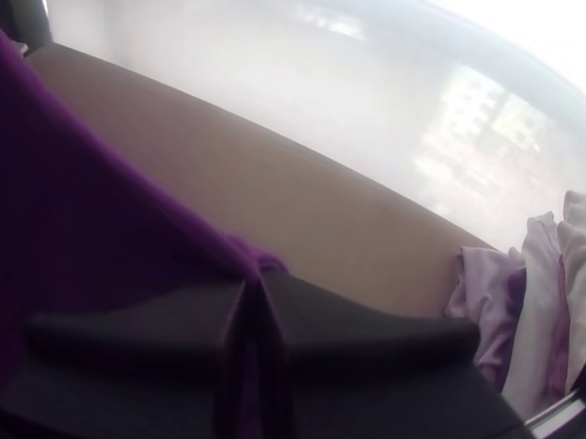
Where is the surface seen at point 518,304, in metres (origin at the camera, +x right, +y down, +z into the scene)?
(0.227, 0.090, 0.258)

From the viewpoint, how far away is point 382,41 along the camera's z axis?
384mm

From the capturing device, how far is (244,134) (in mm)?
450

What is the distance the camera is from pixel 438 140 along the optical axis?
444 millimetres

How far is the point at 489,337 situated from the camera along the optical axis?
259 mm

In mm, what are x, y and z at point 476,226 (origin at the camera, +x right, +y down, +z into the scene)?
(318, 18, 495)

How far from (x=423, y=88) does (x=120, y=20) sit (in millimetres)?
671

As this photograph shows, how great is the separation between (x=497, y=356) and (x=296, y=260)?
23.8 centimetres

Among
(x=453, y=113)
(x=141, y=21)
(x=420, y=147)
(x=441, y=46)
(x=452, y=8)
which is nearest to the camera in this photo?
(x=452, y=8)

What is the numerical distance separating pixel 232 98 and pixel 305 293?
0.59 meters

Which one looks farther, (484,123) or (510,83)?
(484,123)

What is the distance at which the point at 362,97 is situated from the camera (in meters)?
0.46

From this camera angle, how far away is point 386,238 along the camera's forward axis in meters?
0.38

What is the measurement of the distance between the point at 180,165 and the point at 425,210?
0.34 meters

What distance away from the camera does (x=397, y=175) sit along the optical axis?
20.55 inches

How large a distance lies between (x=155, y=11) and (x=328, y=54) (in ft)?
1.25

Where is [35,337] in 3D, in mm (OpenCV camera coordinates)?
(-36, 18, 33)

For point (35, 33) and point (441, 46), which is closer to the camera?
point (441, 46)

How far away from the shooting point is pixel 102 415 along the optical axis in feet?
0.10

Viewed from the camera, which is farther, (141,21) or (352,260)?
(141,21)

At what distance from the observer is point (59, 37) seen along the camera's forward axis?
0.74 m

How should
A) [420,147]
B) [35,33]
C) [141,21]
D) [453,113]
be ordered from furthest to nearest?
[35,33]
[141,21]
[420,147]
[453,113]

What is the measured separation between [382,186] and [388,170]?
0.11 metres
